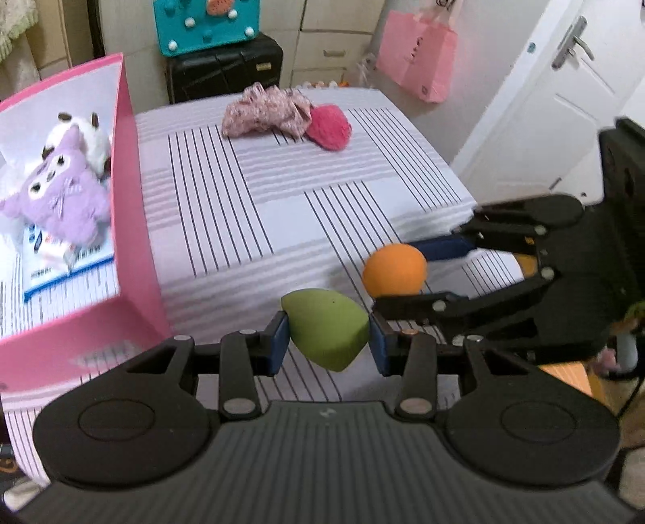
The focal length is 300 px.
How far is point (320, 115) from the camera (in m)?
0.322
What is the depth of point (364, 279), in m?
0.192
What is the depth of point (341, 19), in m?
0.910
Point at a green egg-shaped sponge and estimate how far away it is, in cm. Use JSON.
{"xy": [325, 327], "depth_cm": 13.5}
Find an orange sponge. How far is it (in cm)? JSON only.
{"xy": [394, 270], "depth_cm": 17.8}
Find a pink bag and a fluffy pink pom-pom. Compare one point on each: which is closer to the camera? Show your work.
Pink bag: pixel (417, 67), depth ≈ 81.2 cm
Fluffy pink pom-pom: pixel (329, 127), depth ≈ 32.0 cm
Depths: 32.0 < 81.2
Closer to the camera: fluffy pink pom-pom
